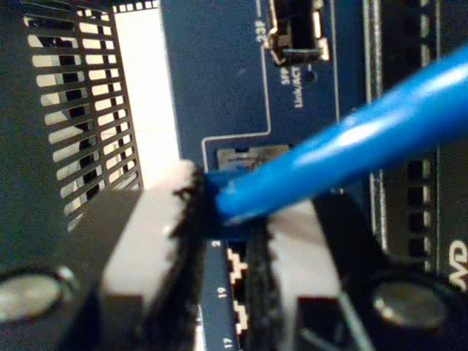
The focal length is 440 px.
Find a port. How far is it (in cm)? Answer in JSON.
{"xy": [296, 42], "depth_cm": 10.1}
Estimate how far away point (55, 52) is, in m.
0.37
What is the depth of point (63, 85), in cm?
37.4
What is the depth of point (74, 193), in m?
0.38
